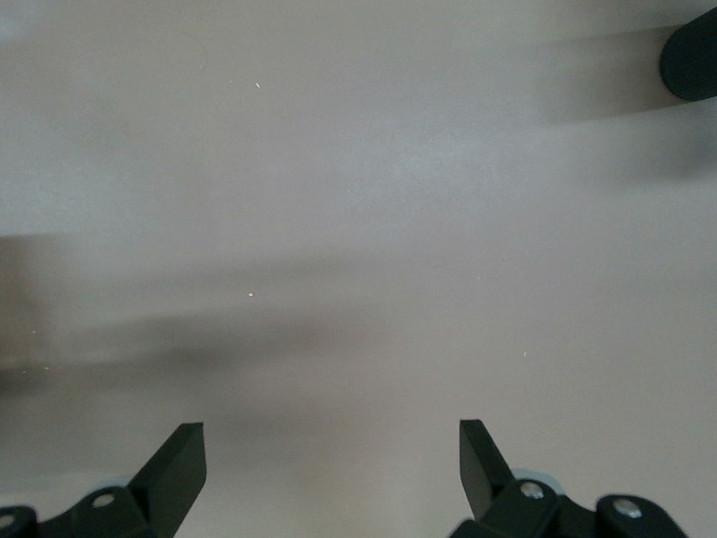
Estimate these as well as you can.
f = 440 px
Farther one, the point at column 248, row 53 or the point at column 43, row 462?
point at column 43, row 462
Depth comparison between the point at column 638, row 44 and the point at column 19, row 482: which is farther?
point at column 19, row 482
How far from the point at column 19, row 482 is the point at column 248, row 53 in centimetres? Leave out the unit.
70.8
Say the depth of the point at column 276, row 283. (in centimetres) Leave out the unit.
59.7
